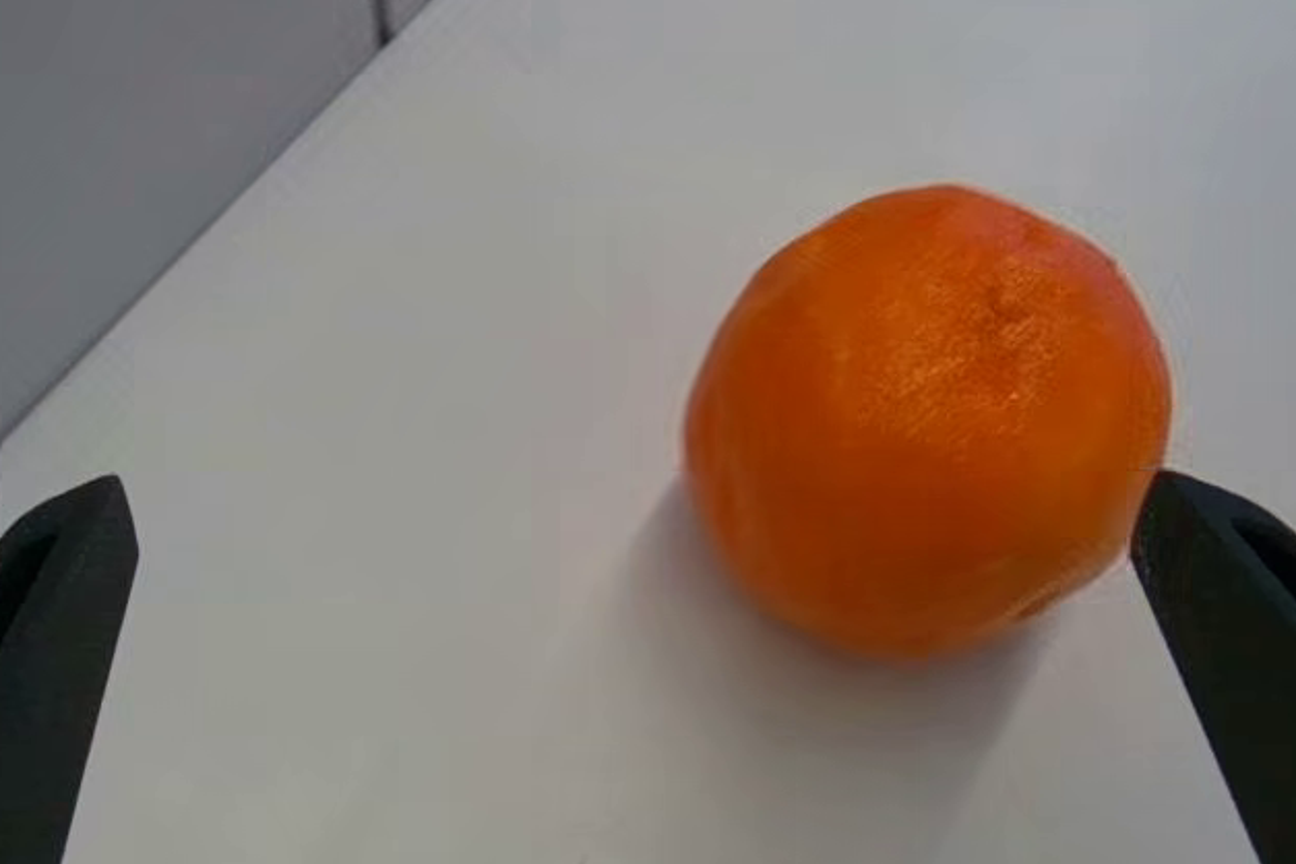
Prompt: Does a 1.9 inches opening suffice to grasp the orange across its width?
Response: no

